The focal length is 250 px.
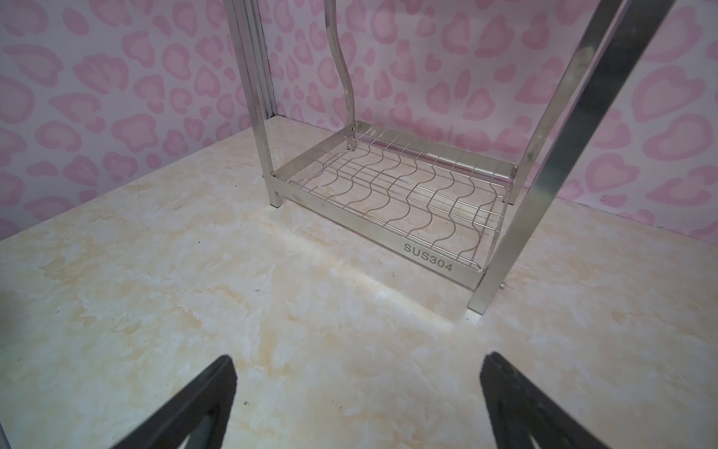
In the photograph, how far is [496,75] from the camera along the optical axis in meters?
0.492

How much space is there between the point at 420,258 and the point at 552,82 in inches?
16.18

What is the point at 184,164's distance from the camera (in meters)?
0.593

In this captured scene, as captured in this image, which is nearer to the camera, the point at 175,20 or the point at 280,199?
the point at 280,199

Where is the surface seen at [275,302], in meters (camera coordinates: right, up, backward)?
(-0.110, -0.097, -0.342)

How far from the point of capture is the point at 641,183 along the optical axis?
0.460 m

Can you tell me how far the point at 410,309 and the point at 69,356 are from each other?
41.0 cm

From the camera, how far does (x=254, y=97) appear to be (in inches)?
14.26

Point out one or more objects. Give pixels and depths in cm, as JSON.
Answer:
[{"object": "rack", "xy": [427, 256], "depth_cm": 32.4}]

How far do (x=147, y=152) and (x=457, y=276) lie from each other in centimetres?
74.7

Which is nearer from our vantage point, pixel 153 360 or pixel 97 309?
pixel 153 360

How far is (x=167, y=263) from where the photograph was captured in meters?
0.387

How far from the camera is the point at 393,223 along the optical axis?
1.484 ft

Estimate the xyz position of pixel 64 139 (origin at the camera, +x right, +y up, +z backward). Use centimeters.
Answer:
(-57.8, 16.0, -49.7)

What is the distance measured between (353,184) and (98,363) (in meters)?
0.447

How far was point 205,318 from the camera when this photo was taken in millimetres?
323

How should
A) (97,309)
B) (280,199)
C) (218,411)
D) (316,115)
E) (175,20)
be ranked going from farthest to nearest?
(316,115) → (175,20) → (280,199) → (97,309) → (218,411)

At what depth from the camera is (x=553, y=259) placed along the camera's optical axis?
397 millimetres
